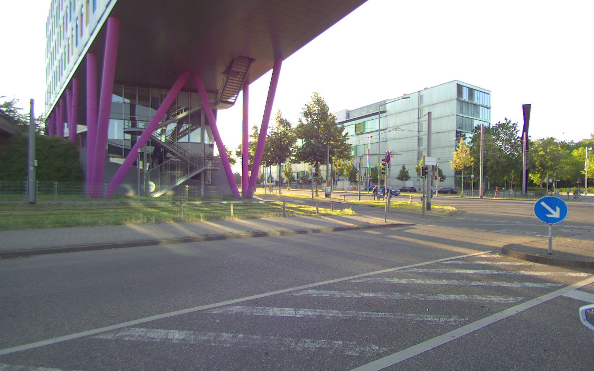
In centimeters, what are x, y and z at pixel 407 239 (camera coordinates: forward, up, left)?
(923, -151, -329)

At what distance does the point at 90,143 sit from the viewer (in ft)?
84.1

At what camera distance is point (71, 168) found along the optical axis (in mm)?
29566

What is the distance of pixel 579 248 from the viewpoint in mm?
6599

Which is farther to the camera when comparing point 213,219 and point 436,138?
point 436,138

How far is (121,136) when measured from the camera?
109 feet

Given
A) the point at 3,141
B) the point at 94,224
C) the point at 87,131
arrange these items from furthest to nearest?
the point at 3,141
the point at 87,131
the point at 94,224

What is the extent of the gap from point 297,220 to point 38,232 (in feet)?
27.8

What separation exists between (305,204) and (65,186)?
22.6m

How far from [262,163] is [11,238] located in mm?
41207

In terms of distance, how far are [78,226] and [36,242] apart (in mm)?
2325

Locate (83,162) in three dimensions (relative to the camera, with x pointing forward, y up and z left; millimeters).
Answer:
(31473, 2504, 22304)

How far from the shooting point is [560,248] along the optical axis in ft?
22.2

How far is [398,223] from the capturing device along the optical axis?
1368cm

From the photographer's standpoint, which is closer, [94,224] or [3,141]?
[94,224]

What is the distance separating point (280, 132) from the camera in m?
50.7

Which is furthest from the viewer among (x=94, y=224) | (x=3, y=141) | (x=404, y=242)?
(x=3, y=141)

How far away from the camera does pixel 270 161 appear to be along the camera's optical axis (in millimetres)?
48186

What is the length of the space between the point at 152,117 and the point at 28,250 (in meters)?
23.6

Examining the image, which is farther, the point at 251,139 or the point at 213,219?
the point at 251,139

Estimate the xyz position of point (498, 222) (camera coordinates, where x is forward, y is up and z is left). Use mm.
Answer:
(13966, -1532, -9137)

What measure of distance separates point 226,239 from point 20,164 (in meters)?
29.1

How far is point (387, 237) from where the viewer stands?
30.9 feet
